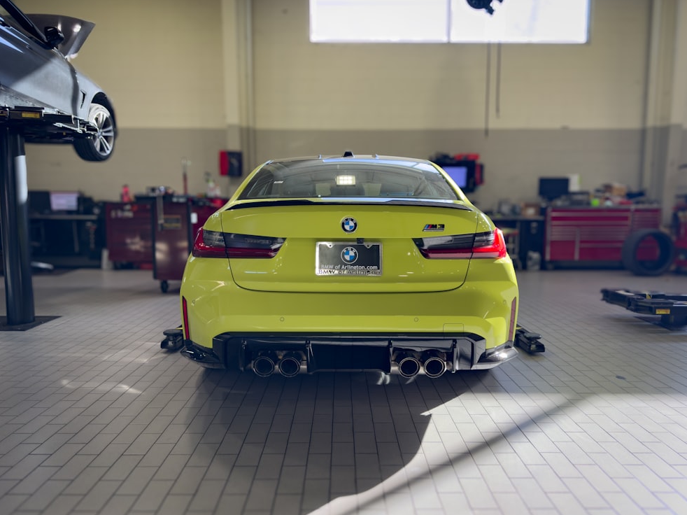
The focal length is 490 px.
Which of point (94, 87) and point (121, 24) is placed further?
point (121, 24)

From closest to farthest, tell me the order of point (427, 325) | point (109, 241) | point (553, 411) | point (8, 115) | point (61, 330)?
point (427, 325)
point (553, 411)
point (8, 115)
point (61, 330)
point (109, 241)

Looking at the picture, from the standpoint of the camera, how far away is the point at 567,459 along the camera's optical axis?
2115mm

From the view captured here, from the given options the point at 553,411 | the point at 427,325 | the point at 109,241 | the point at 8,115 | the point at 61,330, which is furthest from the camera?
the point at 109,241

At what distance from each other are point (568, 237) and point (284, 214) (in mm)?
7764

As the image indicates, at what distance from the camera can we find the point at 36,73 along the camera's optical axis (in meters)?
4.00

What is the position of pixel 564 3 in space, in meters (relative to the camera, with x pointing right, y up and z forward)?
(4.16, 4.77, 9.26)

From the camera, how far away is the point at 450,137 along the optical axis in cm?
943

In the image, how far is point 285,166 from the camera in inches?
126

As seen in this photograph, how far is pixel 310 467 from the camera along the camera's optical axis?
205 centimetres

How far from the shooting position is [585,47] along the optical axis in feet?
30.4

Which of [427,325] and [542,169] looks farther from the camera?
[542,169]

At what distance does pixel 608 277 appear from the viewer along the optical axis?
8.09 meters

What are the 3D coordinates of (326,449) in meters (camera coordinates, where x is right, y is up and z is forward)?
(-0.08, -0.85, 2.20)

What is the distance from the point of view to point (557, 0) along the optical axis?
9.26 metres

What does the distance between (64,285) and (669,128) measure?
1046 centimetres

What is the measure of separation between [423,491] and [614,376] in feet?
6.51

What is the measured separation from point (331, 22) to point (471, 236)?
8.29 metres

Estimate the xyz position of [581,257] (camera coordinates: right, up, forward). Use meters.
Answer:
(4.23, -0.01, 8.78)

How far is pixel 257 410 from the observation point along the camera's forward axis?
8.62 feet

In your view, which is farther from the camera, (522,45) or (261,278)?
(522,45)

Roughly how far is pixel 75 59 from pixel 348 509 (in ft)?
34.2

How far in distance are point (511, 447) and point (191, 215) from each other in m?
5.05
